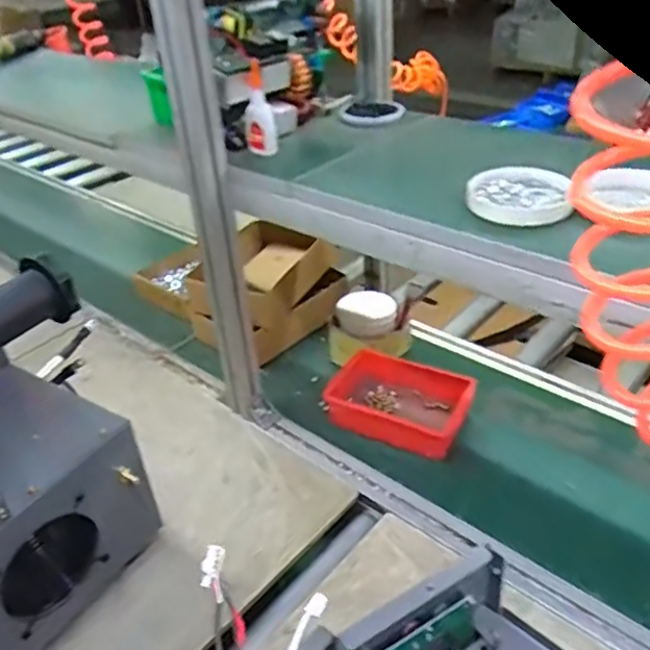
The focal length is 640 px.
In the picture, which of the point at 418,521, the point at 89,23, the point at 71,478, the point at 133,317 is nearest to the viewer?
the point at 71,478

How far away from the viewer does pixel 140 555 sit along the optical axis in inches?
31.11

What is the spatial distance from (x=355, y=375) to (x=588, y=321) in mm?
625

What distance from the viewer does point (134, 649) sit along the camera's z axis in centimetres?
70.8

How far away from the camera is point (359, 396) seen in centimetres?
103.3

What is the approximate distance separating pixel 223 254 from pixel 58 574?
1.449ft

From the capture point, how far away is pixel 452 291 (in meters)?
1.62

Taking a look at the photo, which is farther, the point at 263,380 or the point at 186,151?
the point at 263,380

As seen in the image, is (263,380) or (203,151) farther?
(263,380)

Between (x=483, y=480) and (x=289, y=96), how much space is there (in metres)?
0.59

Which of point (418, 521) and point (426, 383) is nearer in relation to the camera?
point (418, 521)

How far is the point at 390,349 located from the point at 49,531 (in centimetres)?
61.4

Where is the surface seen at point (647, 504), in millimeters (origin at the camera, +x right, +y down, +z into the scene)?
(393, 219, 784)

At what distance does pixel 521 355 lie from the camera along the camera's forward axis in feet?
3.70

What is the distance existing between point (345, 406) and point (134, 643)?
1.387 feet

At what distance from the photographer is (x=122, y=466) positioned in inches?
27.65

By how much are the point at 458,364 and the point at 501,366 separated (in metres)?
0.07

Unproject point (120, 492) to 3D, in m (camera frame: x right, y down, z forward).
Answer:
(-0.227, 0.185, 0.712)

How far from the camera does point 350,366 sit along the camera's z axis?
1025mm

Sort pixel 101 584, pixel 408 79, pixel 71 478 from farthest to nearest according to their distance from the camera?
pixel 408 79 > pixel 101 584 > pixel 71 478

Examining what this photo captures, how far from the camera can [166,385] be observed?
110.3 centimetres

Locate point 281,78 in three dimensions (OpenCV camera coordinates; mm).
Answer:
(-58, -332, 867)

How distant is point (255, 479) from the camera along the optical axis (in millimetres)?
890
